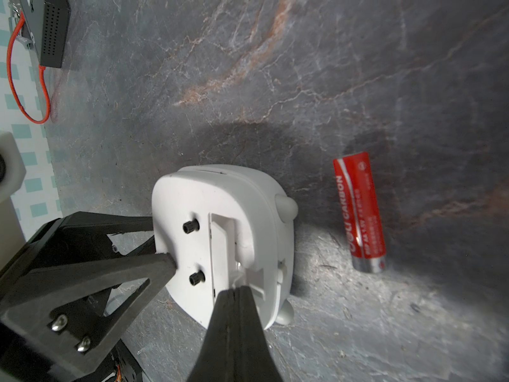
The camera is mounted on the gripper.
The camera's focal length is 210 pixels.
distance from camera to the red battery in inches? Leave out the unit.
3.5
